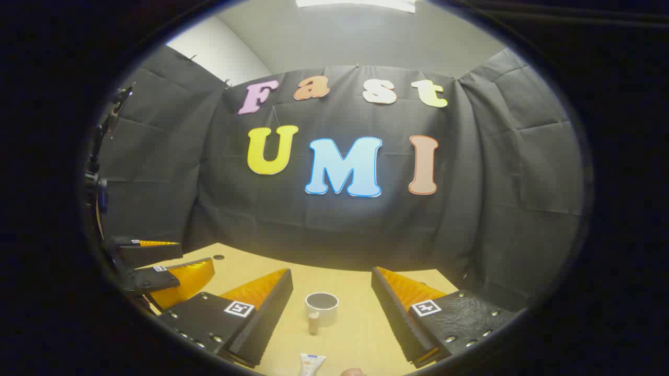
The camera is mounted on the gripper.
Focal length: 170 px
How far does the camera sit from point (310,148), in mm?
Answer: 821
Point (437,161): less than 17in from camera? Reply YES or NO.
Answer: NO
